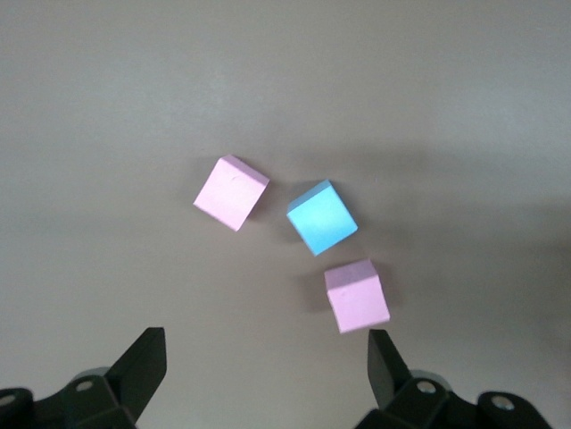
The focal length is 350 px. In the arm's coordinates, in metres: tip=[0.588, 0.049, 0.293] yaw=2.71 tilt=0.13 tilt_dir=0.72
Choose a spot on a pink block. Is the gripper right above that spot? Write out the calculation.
Pink block: pixel (230, 192)
Spot straight below the gripper: (292, 219)
Gap right in the image ~ -0.067 m
Gap up in the image ~ 0.044 m
Image right, in the arm's axes = (cos(yaw), sin(yaw)) = (cos(2.71), sin(2.71)) = (-0.908, 0.418)
Image up, in the arm's axes = (-sin(yaw), cos(yaw)) = (-0.418, -0.908)
Move = gap right * image right + gap up * image up = -0.067 * (-0.908, 0.418) + 0.044 * (-0.418, -0.908) = (0.042, -0.068) m
Target = tip + move = (0.588, 0.049) + (0.042, -0.068) = (0.630, -0.019) m
Distance to move = sqrt(0.042**2 + (-0.068)**2) = 0.080 m
Lined up (within 0.02 m)? 0.080 >= 0.02, so no
